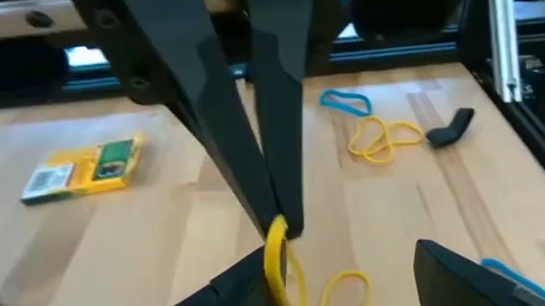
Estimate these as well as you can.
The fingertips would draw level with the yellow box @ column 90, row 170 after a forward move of 25.8 centimeters.
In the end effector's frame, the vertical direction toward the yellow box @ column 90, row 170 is down.
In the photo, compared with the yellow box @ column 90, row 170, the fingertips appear lower.
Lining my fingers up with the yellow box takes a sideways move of 24.3 centimeters left.
